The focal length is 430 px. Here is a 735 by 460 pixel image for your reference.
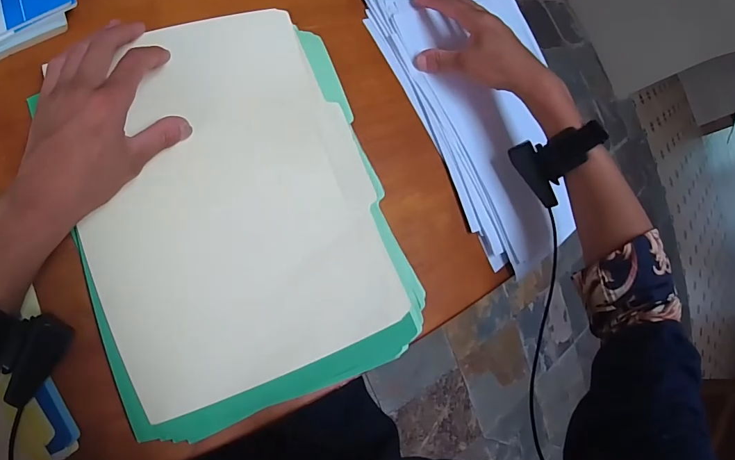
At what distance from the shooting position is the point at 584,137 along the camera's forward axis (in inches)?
13.96

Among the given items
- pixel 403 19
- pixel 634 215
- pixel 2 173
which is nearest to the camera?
pixel 2 173

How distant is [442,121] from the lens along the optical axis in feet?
1.393

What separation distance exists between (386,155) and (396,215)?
5.6cm

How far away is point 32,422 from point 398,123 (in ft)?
1.347

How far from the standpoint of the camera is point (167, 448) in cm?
25.9

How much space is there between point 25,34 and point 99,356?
0.889 feet

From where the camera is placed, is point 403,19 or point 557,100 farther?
point 403,19

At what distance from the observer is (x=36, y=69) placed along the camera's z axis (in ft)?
0.819

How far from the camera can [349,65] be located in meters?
0.390

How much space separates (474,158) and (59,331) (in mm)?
403

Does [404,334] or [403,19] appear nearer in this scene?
[404,334]

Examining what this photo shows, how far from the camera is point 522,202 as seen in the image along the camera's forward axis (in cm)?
45.4

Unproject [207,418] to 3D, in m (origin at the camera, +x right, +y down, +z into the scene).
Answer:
(-0.112, 0.140, 0.274)

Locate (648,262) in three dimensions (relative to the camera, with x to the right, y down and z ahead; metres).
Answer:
(0.255, 0.030, 0.321)

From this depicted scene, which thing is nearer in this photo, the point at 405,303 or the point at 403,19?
the point at 405,303

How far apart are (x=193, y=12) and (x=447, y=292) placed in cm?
35.0

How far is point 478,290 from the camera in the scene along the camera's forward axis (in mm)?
419

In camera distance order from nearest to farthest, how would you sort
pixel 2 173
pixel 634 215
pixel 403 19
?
pixel 2 173, pixel 634 215, pixel 403 19

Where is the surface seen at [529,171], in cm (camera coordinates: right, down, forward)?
(16.4, -5.7, 40.5)

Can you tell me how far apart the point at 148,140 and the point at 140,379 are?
0.564ft

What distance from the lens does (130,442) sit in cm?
24.7

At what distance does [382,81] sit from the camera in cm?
40.5
